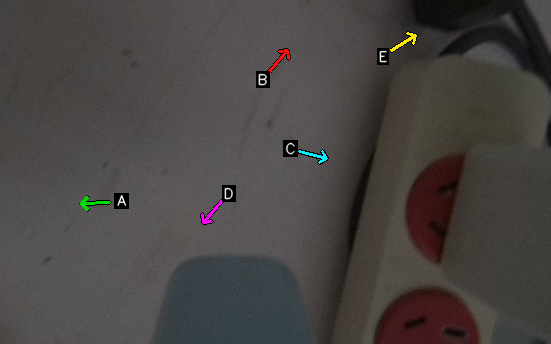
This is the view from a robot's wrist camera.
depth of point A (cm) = 12.6
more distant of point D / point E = point E
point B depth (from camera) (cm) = 15.8
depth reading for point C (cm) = 17.6
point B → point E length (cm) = 6.5
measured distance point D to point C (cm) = 5.4
